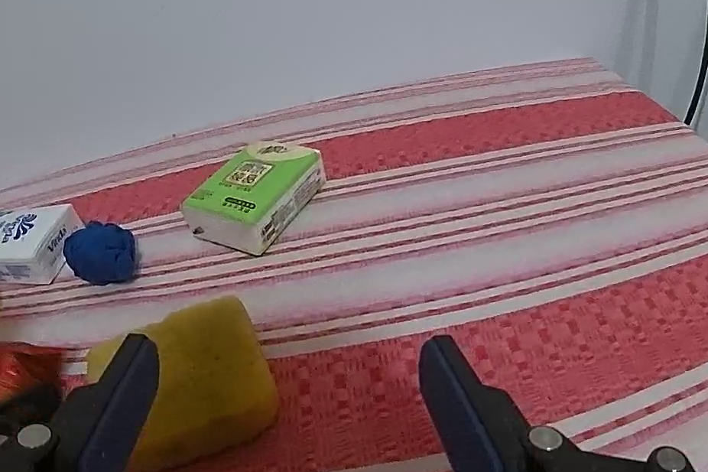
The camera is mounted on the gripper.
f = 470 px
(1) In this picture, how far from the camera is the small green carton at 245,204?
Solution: The small green carton at 245,204 sits about 24.0 centimetres away.
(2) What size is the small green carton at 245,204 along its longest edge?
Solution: That's around 7.4 centimetres.
